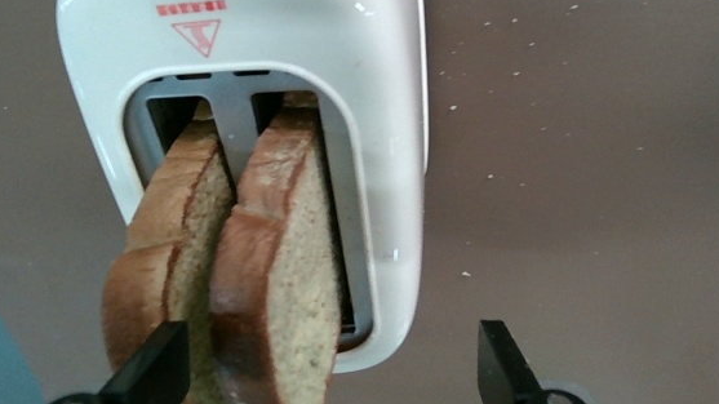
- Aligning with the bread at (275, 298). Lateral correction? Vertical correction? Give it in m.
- To aim the arm at the bread at (275, 298), jog it 0.018 m to the left and 0.015 m up.
